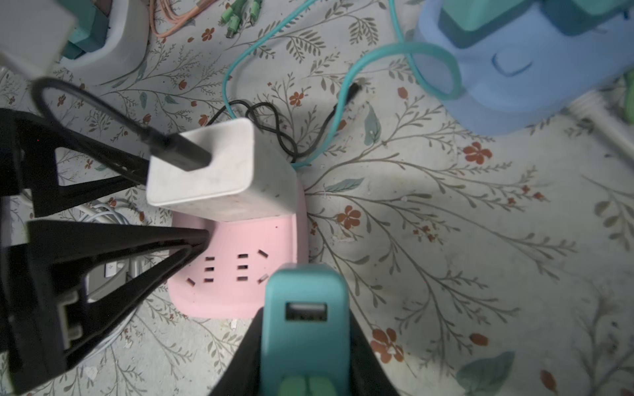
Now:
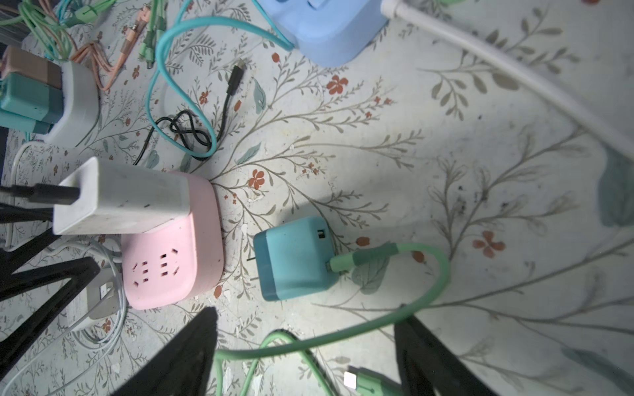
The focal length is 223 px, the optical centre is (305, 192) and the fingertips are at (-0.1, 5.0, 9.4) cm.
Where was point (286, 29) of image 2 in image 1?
[461, 80]
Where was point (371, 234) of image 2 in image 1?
[491, 335]
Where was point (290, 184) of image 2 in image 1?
[394, 240]
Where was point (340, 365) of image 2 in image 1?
out of view
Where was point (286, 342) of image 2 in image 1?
out of view
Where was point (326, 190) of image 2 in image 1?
[441, 264]
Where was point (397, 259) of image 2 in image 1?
[520, 377]
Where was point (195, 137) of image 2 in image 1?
[279, 140]
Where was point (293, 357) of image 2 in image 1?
out of view
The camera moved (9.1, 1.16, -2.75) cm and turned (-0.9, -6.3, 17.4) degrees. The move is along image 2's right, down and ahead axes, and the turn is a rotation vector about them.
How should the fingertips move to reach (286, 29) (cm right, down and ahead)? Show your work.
Match in image 1: (461, 80)
Lens distortion: small
Corrected for the turn = (461, 80) rotated by (0.9, 6.3, -17.4) degrees = (455, 17)
Disparity in x = 455 - 286 = 169 px
Pixels from centre = 455 - 305 = 150 px
Depth = (focal length × move right - pixels from centre × move ahead) / disparity = (223 × 9.1 - 150 × (-2.75)) / 169 = (2029.3 - (-412.5)) / 169 = 2441.8 / 169 = 14.4 cm
Right of the camera ≈ -1.2 cm
Down from the camera ≈ -9.9 cm
From the fingertips = (right, down, depth) - fingertips = (-1.2, -9.9, 14.4) - (-0.1, 5.0, 9.4) = (-1.1, -14.9, 5.0) cm
Between the fingers? no
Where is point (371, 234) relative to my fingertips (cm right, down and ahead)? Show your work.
Match in image 1: (491, 335)
Lens distortion: small
Corrected for the turn = (491, 335) rotated by (0.9, 6.3, -17.4) degrees = (574, 274)
Disparity in x = 574 - 371 = 203 px
Pixels from centre = 574 - 305 = 269 px
Depth = (focal length × move right - pixels from centre × move ahead) / disparity = (223 × 9.1 - 269 × (-2.75)) / 203 = (2029.3 - (-739.75)) / 203 = 2769.05 / 203 = 13.6 cm
Right of the camera ≈ 4.0 cm
Down from the camera ≈ 2.4 cm
From the fingertips = (right, down, depth) - fingertips = (4.0, 2.4, 13.6) - (-0.1, 5.0, 9.4) = (4.1, -2.6, 4.2) cm
Between the fingers? no
